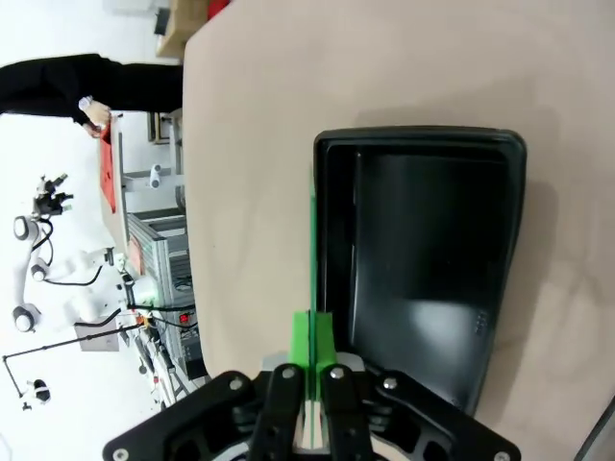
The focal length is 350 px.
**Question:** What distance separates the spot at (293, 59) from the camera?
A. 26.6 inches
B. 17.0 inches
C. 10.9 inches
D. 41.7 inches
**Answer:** C.

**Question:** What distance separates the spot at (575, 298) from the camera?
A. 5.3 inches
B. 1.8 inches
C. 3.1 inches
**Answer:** A.

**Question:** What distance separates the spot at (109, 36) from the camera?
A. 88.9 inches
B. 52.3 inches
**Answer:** A.

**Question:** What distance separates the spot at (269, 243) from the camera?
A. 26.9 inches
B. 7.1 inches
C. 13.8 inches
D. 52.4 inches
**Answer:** C.

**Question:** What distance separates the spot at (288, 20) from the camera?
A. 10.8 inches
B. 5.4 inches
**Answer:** A.

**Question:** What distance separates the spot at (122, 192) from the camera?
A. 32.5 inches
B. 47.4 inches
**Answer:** B.

